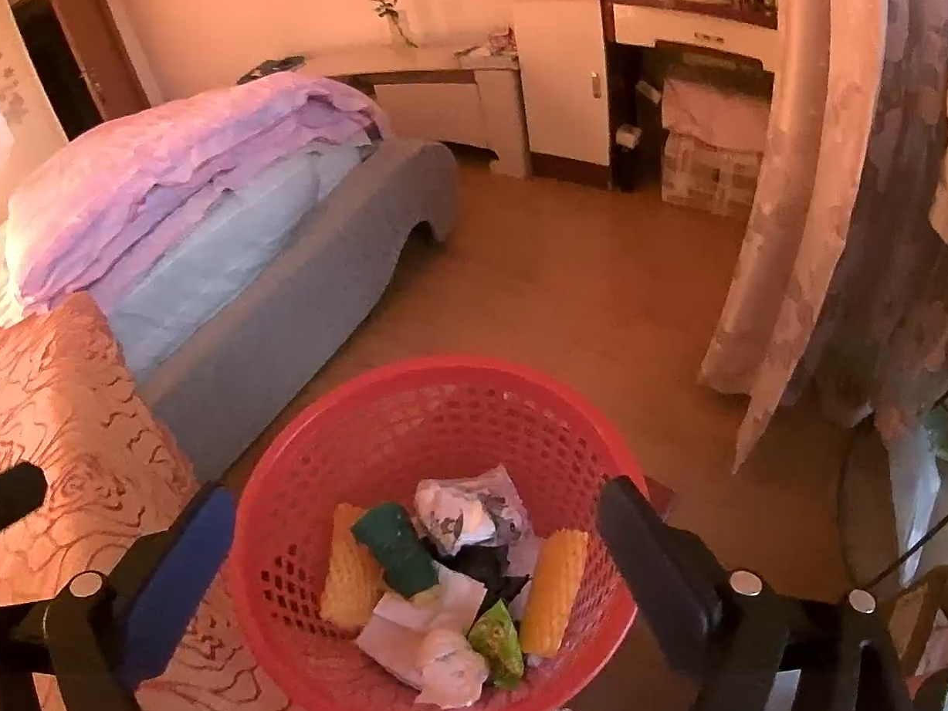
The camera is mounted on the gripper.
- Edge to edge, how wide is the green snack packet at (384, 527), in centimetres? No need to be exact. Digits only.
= 3
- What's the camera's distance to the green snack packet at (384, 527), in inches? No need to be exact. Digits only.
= 10
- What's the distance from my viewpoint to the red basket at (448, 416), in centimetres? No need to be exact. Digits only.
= 29
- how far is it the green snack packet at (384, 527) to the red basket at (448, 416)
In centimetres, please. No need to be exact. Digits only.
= 8
